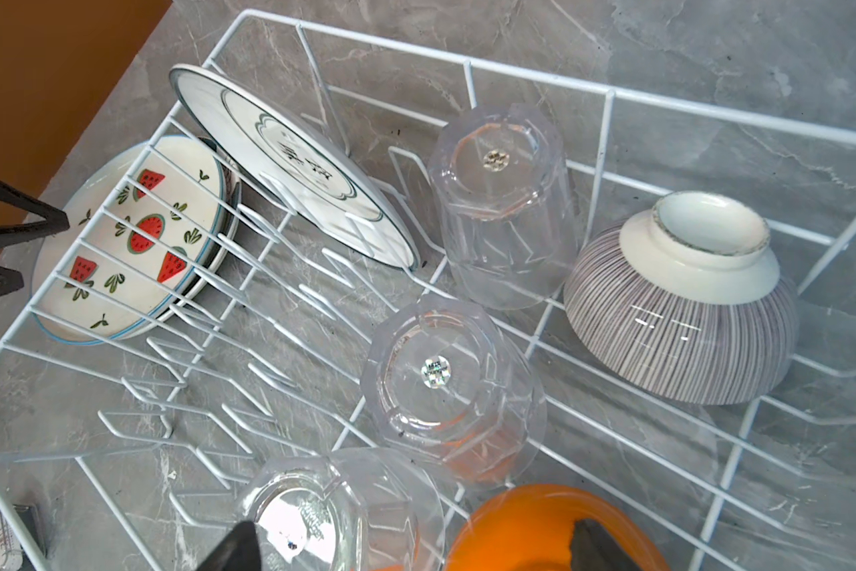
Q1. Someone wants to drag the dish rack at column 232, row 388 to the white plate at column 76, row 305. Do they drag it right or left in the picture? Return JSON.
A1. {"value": "left"}

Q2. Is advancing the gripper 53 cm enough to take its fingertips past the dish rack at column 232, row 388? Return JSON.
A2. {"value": true}

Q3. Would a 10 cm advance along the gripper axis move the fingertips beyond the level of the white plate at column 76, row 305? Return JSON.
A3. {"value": false}

